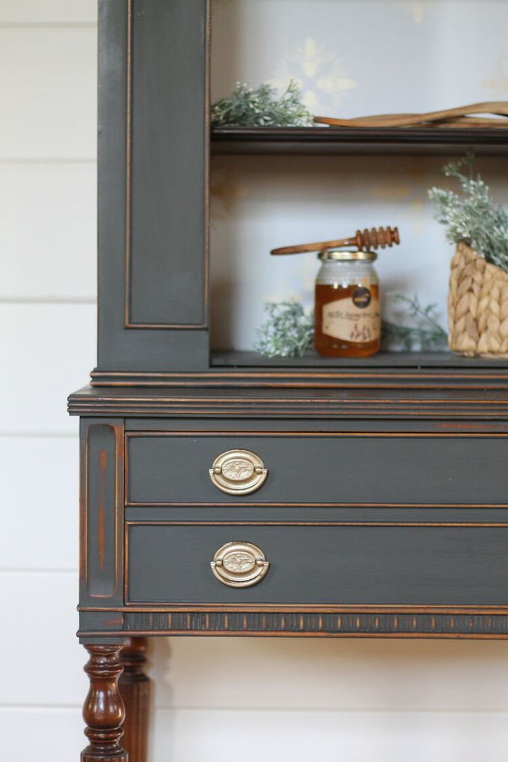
Question: Say whether the glass jar located at (347, 305) is located less than 0.8 m from the camera that shot this. Return a boolean.
Answer: False

Question: What's the as-the-crow-flies distance from the wooden honey dipper located at (355, 241) to the jar lid located at (346, 255)? [m] Leave out the unit.
Answer: 0.03

Question: the depth at the evergreen sprig located at (261, 108)? [m] Leave out the unit.
Answer: 1.60

Question: i need the depth for the jar lid located at (346, 255)
[m] Leave out the unit.
Answer: 1.59

Question: Need depth of the spot at (259, 503) from the camera. [m] Leave out the unit.
Answer: 1.44

Question: How far into the scene is the carved side panel located at (101, 512), counting from the camera? [m] Leave out the unit.
Answer: 1.43

Question: What is the depth value of the wooden honey dipper located at (355, 241)? [m] Leave out the unit.
Answer: 1.60

